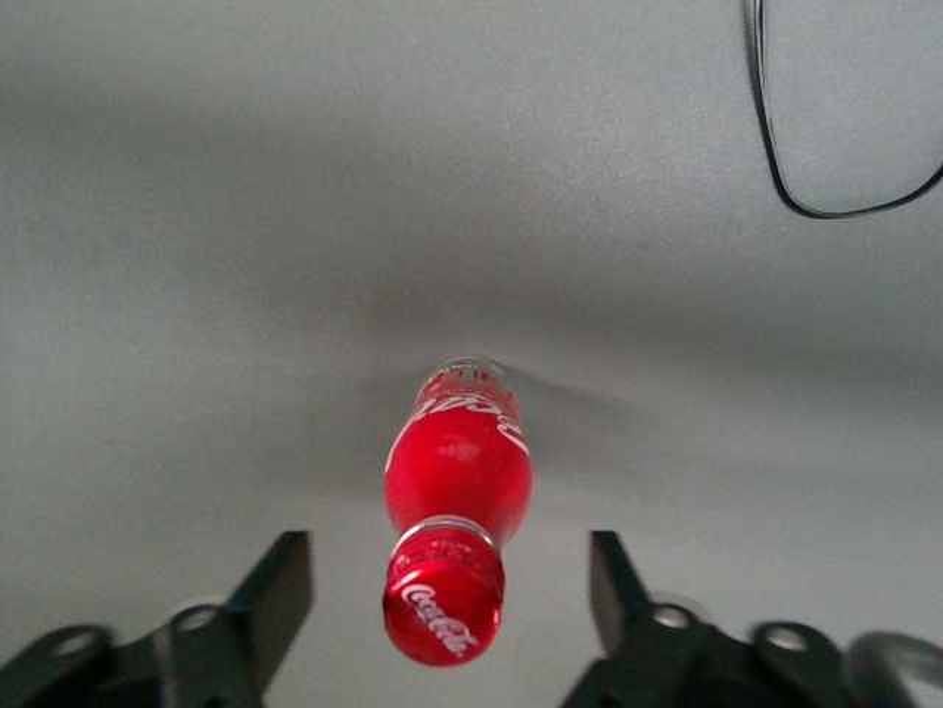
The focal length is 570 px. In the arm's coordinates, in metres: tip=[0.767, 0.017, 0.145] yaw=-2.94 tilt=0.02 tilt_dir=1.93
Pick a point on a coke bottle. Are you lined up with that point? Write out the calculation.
Coke bottle: at (458, 459)
Spot straight below the gripper: (442, 549)
Offset right in the image: about 0.004 m
Offset up in the image: about 0.021 m
Image right, in the arm's axes = (cos(yaw), sin(yaw)) = (cos(-2.94), sin(-2.94)) = (-0.980, -0.200)
Image up, in the arm's axes = (-sin(yaw), cos(yaw)) = (0.200, -0.980)
Move = offset right * image right + offset up * image up = 0.004 * (-0.980, -0.200) + 0.021 * (0.200, -0.980) = (0.000, -0.021) m
Target = tip + move = (0.767, 0.017) + (0.000, -0.021) = (0.767, -0.004) m
Length of the move = sqrt(0.000^2 + (-0.021)^2) = 0.021 m
Lined up (within 0.02 m)? 0.021 >= 0.02, so no
